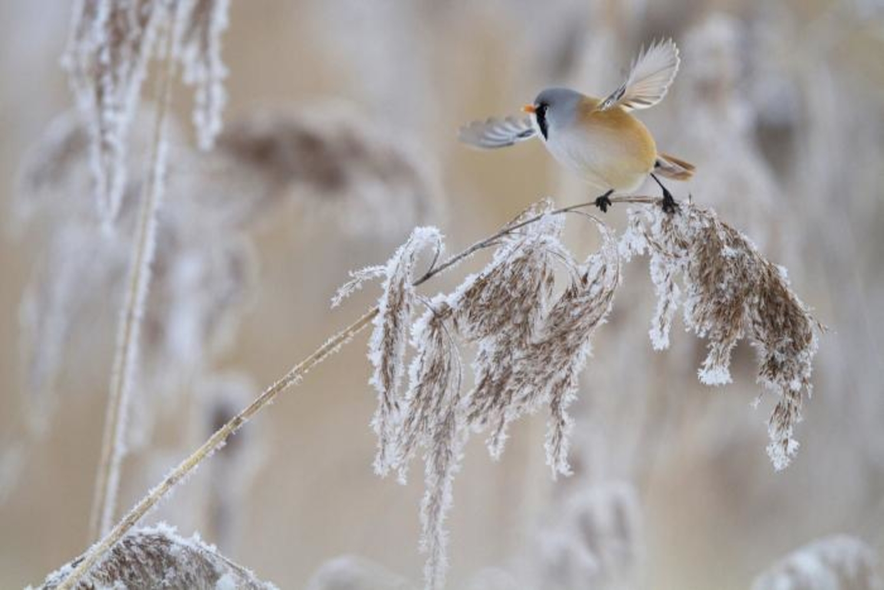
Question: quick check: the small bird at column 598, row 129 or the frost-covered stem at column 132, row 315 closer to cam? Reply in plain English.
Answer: Between the small bird at column 598, row 129 and the frost-covered stem at column 132, row 315, the lens is nearest to the small bird.

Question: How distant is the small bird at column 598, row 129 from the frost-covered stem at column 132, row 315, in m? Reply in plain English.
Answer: Straight-line distance, the frost-covered stem at column 132, row 315 to the small bird at column 598, row 129: 0.272 m.

